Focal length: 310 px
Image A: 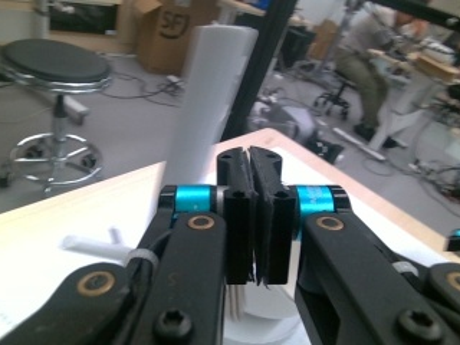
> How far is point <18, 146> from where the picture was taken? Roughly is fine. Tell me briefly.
It's about 4 feet away.
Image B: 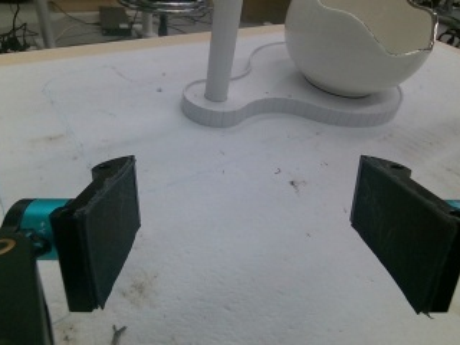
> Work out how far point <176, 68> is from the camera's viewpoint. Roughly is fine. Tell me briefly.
Its depth is about 1 foot.
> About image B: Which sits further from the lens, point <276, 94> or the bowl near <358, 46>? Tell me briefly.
Point <276, 94> is further away.
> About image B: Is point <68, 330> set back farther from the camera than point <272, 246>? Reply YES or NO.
NO.
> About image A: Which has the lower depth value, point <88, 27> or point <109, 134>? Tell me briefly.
Should be point <109, 134>.
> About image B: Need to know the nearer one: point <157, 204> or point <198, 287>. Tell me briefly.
Closer: point <198, 287>
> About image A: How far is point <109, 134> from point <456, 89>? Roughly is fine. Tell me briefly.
Close to 12 feet.
